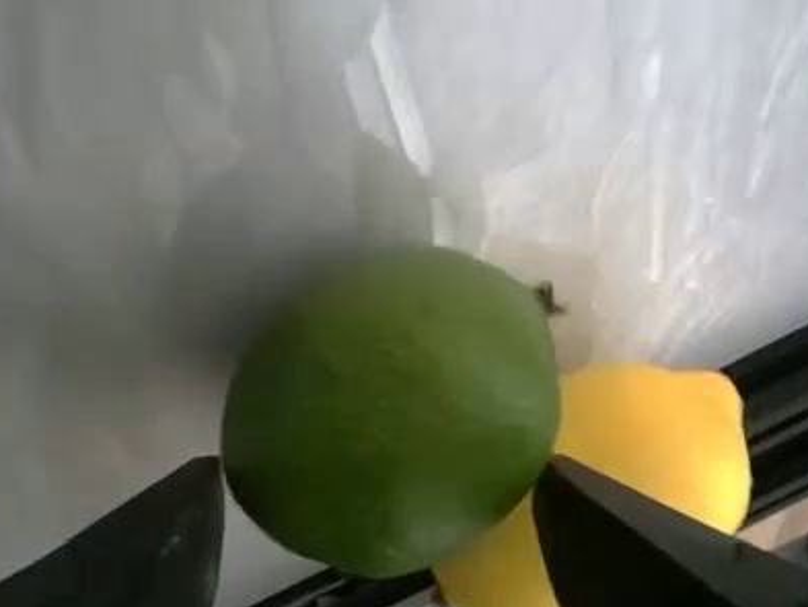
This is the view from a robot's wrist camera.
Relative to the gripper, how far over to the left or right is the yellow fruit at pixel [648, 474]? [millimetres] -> 49 right
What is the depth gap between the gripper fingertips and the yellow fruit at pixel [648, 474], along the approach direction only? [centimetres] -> 1.0
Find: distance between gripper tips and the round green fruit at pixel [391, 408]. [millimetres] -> 22
